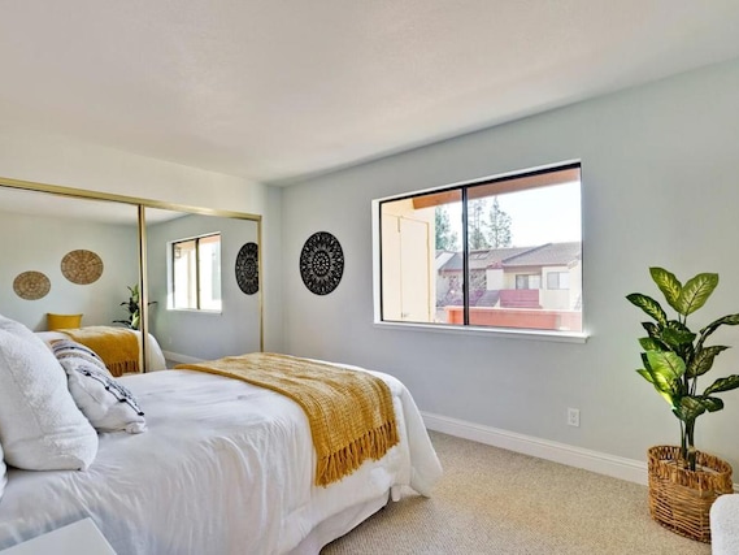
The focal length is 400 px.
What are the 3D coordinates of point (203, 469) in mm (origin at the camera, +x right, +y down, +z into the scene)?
(-568, 657, 1376)

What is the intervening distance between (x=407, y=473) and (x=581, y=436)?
1.27 meters

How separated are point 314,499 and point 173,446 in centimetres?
64

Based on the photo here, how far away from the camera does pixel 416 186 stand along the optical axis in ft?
11.4

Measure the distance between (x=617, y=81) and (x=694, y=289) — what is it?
1.28 m

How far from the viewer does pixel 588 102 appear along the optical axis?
2.56 metres

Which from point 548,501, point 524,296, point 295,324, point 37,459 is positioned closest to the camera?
point 37,459

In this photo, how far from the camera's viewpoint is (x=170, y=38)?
1.85m

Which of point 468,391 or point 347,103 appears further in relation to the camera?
point 468,391

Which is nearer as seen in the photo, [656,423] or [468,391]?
[656,423]

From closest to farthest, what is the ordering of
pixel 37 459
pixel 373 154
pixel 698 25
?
pixel 37 459, pixel 698 25, pixel 373 154

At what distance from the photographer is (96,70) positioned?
211 centimetres

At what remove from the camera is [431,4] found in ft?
5.43

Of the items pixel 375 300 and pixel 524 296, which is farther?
pixel 375 300

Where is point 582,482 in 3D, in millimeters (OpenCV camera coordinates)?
(1281, 1233, 2400)

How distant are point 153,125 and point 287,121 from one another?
3.07ft

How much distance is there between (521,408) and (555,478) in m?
0.51

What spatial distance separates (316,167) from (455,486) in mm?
2955

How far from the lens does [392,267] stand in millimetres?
3932

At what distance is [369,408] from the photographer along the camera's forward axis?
2002 mm

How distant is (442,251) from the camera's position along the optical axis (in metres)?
3.53

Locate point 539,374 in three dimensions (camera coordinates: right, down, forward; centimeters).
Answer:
(119, 68, 278)

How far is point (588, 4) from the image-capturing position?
1.67 m
